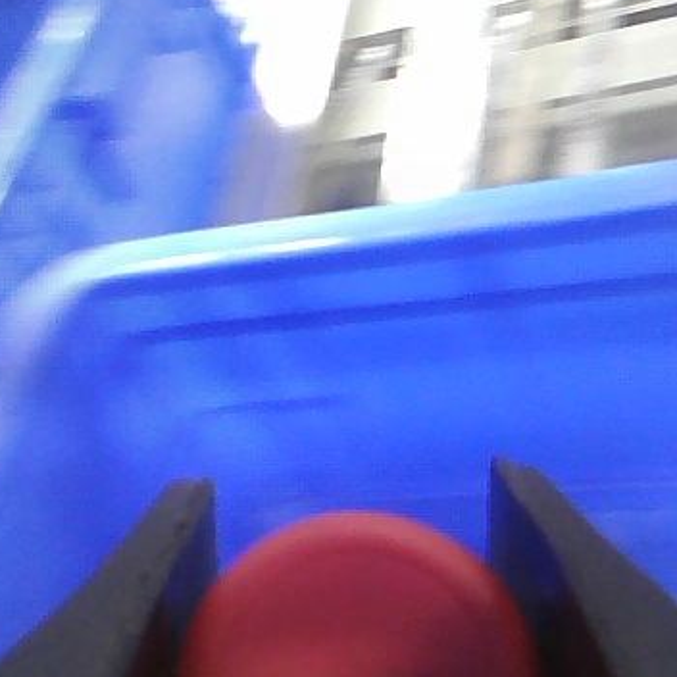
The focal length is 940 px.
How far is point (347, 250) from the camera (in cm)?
26.6
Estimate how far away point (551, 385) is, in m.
0.304
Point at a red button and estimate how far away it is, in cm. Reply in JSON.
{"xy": [360, 645], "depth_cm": 8.5}
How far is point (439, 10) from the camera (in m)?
0.588
